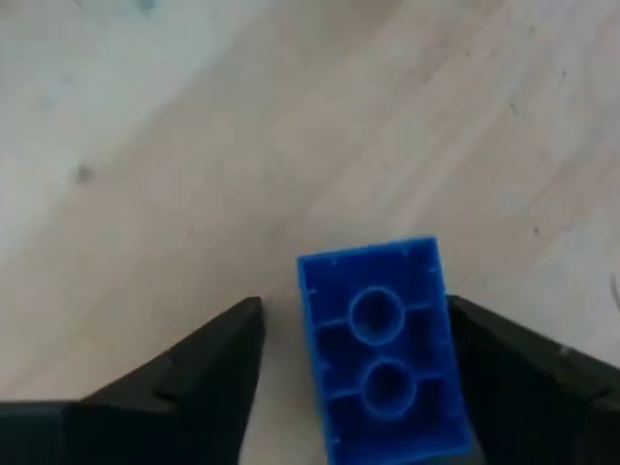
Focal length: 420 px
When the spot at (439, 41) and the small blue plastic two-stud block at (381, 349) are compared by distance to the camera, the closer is the small blue plastic two-stud block at (381, 349).
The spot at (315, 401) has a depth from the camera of 11.1 centimeters.
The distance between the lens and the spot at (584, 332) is 12.1 centimeters.
